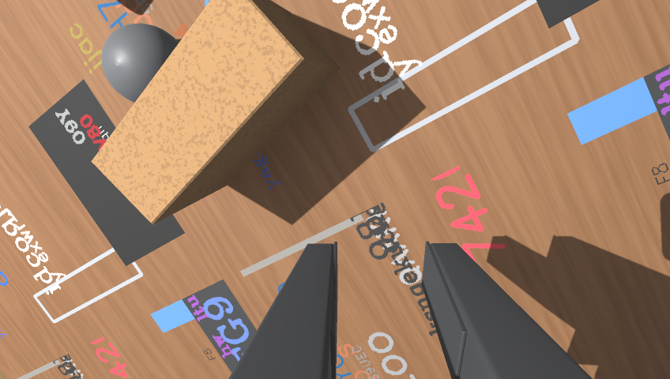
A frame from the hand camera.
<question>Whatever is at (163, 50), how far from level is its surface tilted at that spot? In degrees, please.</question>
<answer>65</answer>
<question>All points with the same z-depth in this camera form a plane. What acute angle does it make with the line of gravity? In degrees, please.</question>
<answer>70</answer>
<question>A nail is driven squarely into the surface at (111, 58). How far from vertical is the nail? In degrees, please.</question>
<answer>12</answer>
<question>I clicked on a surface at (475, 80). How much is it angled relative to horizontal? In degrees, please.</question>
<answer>0</answer>
